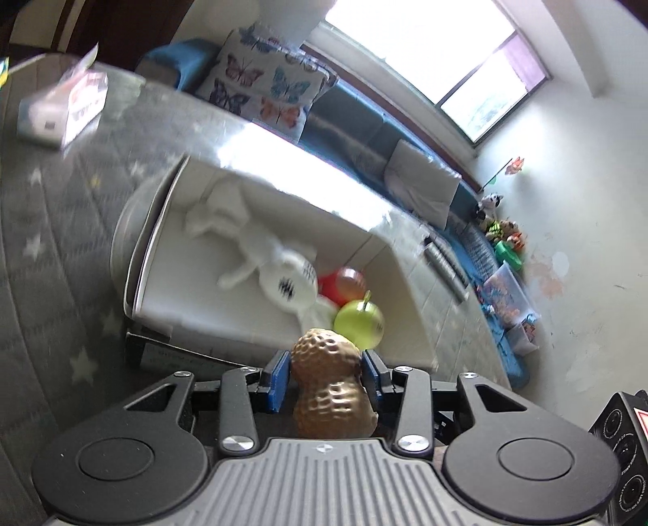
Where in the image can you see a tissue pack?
(65, 105)

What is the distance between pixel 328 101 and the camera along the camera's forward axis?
159.7cm

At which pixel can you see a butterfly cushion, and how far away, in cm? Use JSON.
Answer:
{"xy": [263, 81], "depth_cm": 125.7}

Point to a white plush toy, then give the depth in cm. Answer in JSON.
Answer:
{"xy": [280, 275], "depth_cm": 27.0}

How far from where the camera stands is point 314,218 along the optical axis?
34.0cm

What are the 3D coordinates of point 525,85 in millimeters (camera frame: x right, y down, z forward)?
(2052, -2051, 2063)

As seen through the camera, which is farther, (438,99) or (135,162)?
(438,99)

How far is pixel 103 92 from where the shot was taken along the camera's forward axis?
26.0 centimetres

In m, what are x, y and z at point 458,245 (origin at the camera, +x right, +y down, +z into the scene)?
(1.015, -0.297, 2.146)

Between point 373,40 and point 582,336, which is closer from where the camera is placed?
point 582,336

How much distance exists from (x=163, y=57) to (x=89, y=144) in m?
0.96

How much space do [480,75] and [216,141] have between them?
3.03 metres

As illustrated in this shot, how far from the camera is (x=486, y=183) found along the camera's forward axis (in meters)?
2.46

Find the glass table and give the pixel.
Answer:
(60, 242)

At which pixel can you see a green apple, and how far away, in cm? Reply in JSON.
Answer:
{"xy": [360, 319], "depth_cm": 27.1}

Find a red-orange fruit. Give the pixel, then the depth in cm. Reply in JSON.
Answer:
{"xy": [344, 283], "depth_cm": 31.5}

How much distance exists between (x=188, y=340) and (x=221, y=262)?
0.14 metres

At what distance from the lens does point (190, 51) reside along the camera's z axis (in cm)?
93.7

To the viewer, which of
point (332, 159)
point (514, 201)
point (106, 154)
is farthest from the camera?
point (514, 201)

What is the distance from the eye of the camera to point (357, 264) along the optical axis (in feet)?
1.35

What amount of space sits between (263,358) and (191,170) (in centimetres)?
20.2

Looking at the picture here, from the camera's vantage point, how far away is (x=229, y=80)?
3.913ft

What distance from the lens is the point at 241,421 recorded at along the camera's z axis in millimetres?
70
